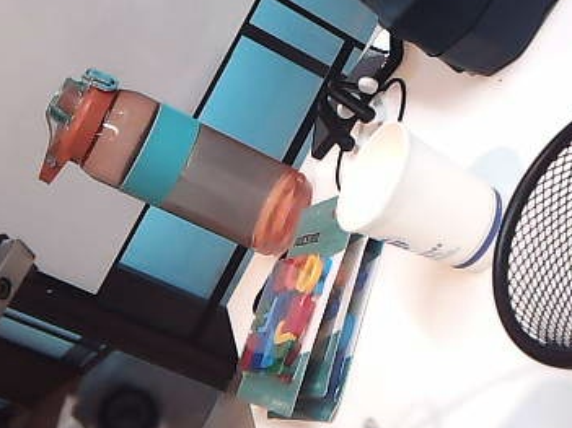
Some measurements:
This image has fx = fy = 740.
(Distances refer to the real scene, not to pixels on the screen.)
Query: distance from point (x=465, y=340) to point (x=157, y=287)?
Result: about 105.7 inches
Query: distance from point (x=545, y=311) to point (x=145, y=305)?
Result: about 107.6 inches
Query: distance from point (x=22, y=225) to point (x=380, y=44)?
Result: about 77.4 inches
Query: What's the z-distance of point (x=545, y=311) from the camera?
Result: about 9.9 inches
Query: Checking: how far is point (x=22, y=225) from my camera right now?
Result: about 97.3 inches
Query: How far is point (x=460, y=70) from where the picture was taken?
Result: about 22.1 inches
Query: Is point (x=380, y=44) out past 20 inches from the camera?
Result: yes
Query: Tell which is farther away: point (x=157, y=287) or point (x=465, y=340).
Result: point (x=157, y=287)
